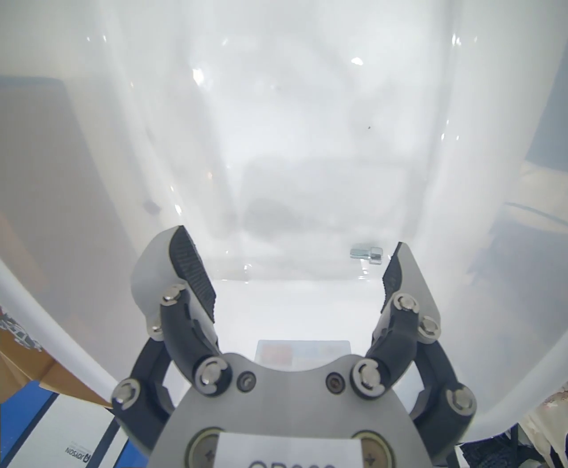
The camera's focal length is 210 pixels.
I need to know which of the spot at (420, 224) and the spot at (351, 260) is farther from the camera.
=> the spot at (351, 260)
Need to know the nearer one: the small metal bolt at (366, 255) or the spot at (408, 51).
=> the spot at (408, 51)
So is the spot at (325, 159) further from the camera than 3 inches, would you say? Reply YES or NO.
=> YES
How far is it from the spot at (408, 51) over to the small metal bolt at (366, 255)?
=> roughly 5.3 inches
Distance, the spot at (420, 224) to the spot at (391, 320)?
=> roughly 4.1 inches
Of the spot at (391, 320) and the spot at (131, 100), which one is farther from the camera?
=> the spot at (131, 100)
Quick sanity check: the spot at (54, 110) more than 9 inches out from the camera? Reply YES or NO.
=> NO
